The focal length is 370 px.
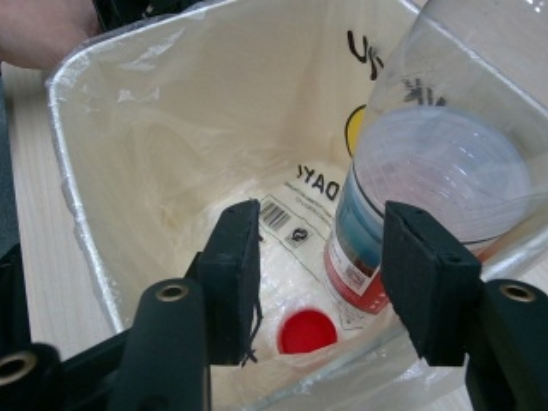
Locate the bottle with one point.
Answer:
(475, 129)

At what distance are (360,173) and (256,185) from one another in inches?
5.95

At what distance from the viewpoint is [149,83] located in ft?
0.581

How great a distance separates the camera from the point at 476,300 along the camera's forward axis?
6.9cm

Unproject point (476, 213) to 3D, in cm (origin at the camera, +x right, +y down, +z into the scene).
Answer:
(6.7, 0.3, 12.0)

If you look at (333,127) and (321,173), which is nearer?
(333,127)

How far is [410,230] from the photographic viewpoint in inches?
3.23

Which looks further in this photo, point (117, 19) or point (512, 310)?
point (117, 19)

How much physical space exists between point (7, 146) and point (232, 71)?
126.0cm

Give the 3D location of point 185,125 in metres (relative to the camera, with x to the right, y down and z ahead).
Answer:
(-0.049, -0.044, 0.208)

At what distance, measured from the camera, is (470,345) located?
7.0 cm

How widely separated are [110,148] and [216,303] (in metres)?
0.121

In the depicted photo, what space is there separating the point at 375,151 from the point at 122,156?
0.388 feet

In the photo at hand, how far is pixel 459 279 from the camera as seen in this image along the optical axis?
6.8cm

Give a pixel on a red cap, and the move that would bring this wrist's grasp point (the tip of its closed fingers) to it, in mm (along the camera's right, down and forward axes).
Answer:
(309,331), offset (8, 69, 111)

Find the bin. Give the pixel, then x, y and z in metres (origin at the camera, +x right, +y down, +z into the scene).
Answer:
(81, 172), at (-0.066, -0.011, 0.130)

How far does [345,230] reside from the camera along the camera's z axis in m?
0.154

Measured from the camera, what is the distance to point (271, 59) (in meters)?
0.204

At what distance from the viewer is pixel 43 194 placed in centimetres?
29.7

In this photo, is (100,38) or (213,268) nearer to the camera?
(213,268)
